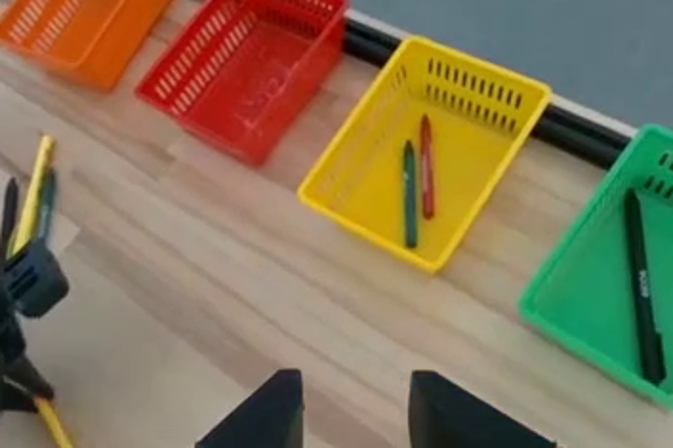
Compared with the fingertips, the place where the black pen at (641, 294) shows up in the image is higher.
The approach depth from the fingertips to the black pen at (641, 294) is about 27.8 centimetres.
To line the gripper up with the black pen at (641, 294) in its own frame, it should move 20.9 centimetres right and 8.9 centimetres down.
